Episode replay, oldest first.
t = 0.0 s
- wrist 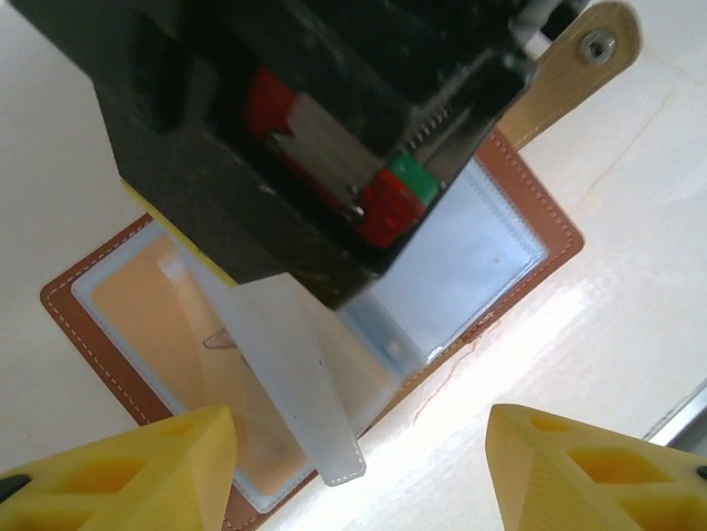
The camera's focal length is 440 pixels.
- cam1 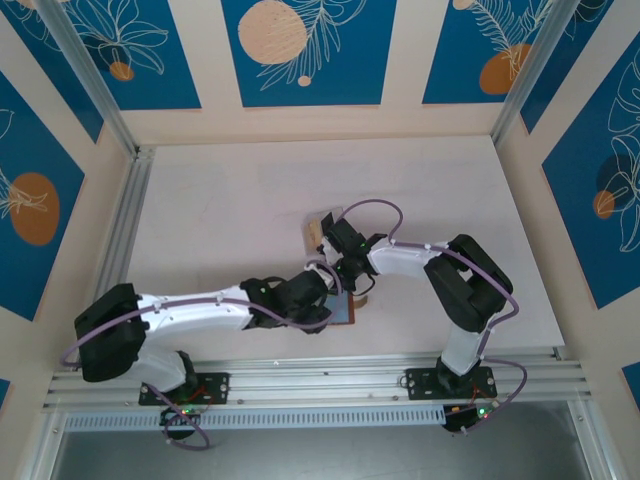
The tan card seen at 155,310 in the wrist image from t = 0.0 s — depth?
5.6 inches

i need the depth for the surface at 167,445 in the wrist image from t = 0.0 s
2.9 inches

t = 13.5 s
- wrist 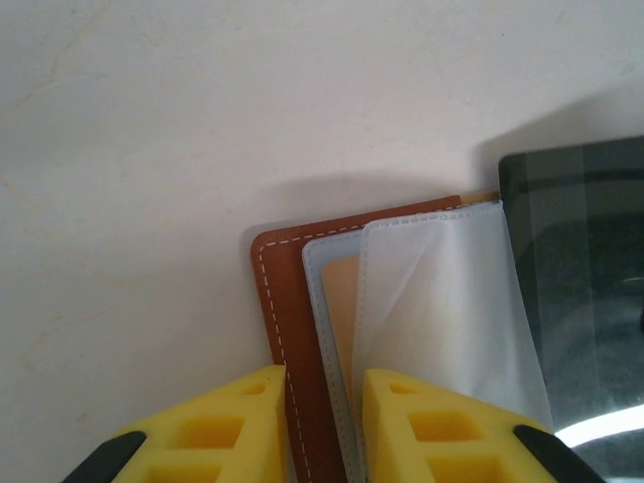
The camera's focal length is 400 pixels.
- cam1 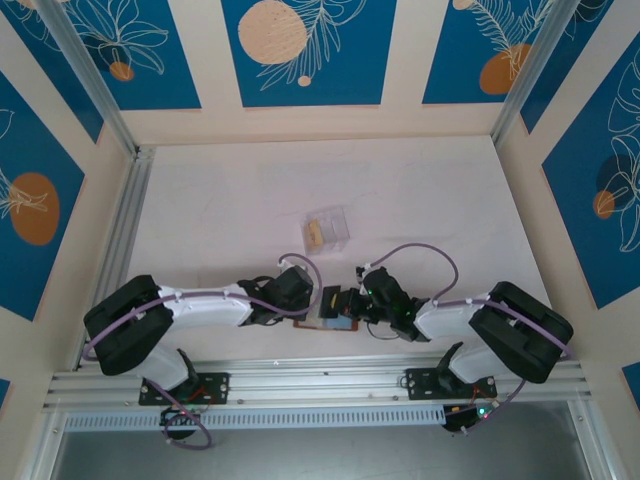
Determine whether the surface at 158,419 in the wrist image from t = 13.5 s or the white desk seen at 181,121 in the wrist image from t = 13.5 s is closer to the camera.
the surface at 158,419 in the wrist image from t = 13.5 s

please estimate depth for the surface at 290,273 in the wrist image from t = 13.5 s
3.8 inches

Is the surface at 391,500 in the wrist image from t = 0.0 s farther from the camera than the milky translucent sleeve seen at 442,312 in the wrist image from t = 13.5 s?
yes

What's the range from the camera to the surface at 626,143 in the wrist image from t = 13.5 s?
4.4 inches

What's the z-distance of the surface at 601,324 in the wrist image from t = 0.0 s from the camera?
6.4 inches

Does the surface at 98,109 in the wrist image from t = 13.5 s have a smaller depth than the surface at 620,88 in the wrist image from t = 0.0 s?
yes

